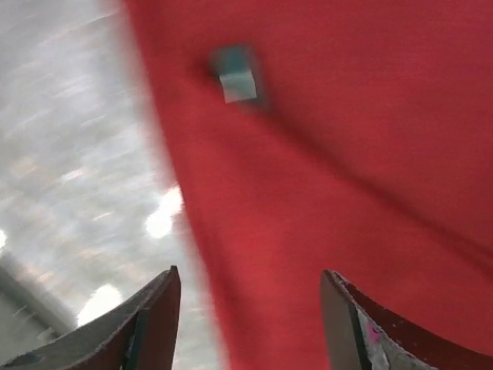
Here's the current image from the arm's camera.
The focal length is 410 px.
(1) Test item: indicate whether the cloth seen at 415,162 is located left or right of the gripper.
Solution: The answer is right.
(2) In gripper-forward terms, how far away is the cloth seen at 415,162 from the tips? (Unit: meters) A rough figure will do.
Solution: That'd be 0.07 meters.
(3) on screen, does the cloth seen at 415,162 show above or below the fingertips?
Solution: The cloth seen at 415,162 appears above the fingertips in the image.
